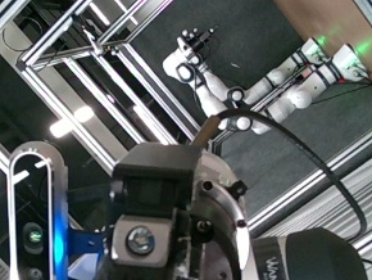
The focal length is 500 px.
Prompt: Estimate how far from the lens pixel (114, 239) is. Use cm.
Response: 15.6 cm.

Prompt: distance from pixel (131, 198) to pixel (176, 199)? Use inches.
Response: 0.6 in.

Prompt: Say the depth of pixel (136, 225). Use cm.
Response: 16.0 cm.

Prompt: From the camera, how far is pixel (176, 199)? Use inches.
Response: 6.8 in.

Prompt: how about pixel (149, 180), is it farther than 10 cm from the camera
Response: Yes.

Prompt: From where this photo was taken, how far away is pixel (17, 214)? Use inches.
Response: 10.1 in.

